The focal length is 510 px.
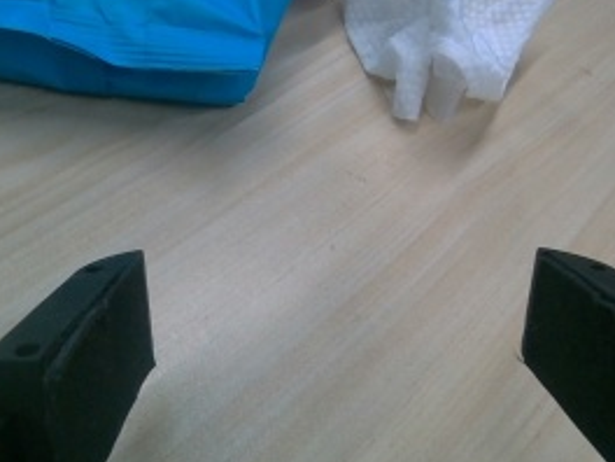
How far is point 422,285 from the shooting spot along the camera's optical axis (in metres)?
0.16

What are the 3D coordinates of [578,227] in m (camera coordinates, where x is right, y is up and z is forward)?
(0.100, 0.001, 0.191)

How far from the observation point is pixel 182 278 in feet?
0.47

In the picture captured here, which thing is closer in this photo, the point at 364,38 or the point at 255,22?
the point at 255,22

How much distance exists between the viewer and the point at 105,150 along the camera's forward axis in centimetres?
15.9

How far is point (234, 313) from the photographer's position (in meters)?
0.14

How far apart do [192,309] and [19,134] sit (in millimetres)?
79

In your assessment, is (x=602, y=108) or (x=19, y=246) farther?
(x=602, y=108)

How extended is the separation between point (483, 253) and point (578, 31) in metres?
0.17

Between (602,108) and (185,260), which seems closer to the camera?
(185,260)

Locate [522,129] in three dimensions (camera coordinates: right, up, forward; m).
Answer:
(0.089, 0.042, 0.214)

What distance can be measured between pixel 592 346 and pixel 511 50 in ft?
0.53

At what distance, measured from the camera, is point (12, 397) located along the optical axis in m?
0.06

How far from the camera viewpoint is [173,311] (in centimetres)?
13.6

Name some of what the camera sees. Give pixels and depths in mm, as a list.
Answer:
- wipe [441, 26]: 172 mm
- pack [85, 26]: 139 mm

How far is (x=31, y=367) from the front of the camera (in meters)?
0.06

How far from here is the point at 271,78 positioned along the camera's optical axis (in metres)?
0.19

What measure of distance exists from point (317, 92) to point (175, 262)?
0.09 m
